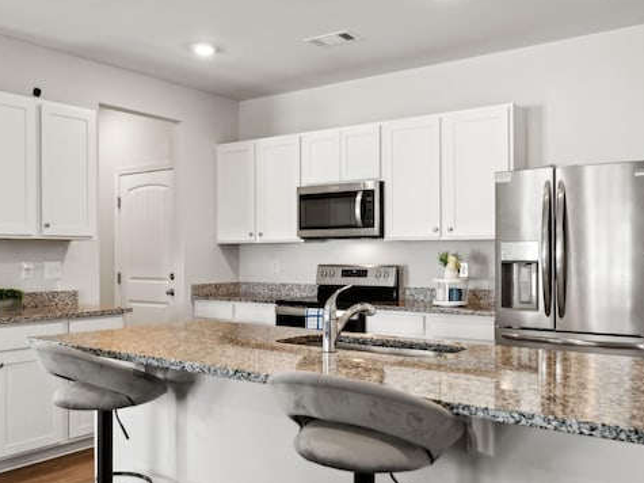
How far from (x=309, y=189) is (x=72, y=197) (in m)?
1.78

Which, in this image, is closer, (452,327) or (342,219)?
(452,327)

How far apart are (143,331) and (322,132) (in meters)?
2.76

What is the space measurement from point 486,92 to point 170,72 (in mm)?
2352

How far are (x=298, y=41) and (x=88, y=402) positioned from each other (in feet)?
9.60

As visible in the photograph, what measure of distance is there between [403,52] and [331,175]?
105 centimetres

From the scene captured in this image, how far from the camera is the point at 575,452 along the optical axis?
166cm

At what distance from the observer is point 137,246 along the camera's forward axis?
19.4 ft

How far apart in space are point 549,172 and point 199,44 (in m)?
2.37

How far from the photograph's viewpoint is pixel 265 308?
16.8 feet

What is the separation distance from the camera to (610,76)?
14.1 feet

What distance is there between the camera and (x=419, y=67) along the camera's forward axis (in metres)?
5.03

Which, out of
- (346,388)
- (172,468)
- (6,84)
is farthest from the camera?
(6,84)

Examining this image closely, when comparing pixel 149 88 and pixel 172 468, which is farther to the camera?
pixel 149 88

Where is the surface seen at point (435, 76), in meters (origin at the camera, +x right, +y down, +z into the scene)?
(0.84, -1.22, 4.97)

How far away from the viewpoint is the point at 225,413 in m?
2.38

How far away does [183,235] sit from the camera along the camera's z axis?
5.46 m

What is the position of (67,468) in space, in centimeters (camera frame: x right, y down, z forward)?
(-145, 130, 369)

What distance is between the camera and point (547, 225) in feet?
12.2

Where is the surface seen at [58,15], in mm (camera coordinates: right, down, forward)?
(-1530, -1312, 3831)

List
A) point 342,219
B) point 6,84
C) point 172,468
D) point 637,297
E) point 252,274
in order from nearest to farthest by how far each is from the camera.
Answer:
point 172,468
point 637,297
point 6,84
point 342,219
point 252,274

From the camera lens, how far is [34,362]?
3.72m

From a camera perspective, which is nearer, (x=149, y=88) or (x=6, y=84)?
(x=6, y=84)
